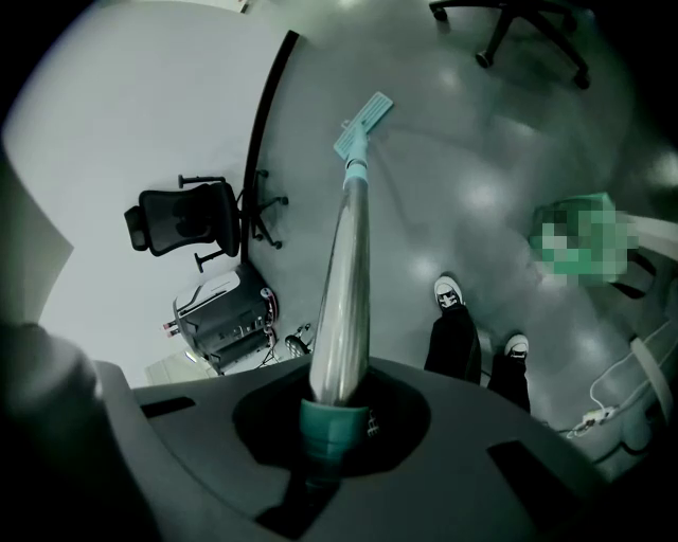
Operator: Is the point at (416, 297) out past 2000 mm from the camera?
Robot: no
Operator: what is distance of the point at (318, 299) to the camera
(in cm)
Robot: approximately 121.5 cm
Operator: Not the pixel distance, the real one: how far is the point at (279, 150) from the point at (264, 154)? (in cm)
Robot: approximately 23.2 cm
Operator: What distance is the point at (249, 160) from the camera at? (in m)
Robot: approximately 1.118 m
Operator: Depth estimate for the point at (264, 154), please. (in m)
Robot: approximately 1.085 m
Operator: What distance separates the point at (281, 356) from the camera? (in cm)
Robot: approximately 243.2 cm
